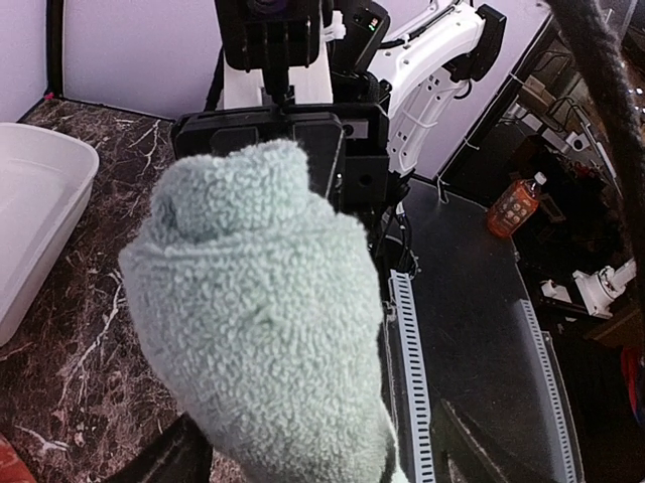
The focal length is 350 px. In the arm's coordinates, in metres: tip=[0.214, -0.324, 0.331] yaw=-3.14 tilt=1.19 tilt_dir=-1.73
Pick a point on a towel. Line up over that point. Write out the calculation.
Towel: pixel (262, 322)
Spot straight below the gripper: (322, 425)
Gap right in the image ~ -0.029 m
Gap up in the image ~ 0.006 m
Image right, in the arm's axes = (cos(yaw), sin(yaw)) = (cos(-3.14), sin(-3.14)) = (-1.000, -0.002)
Image up, in the arm's axes = (-sin(yaw), cos(yaw)) = (0.002, -1.000)
Move = gap right * image right + gap up * image up = -0.029 * (-1.000, -0.002) + 0.006 * (0.002, -1.000) = (0.029, -0.006) m
Target = tip + move = (0.214, -0.324) + (0.029, -0.006) = (0.243, -0.330) m
Length of the move = sqrt(0.029**2 + (-0.006)**2) = 0.030 m
Lined up before moving (within 0.02 m)? 0.030 >= 0.02, so no
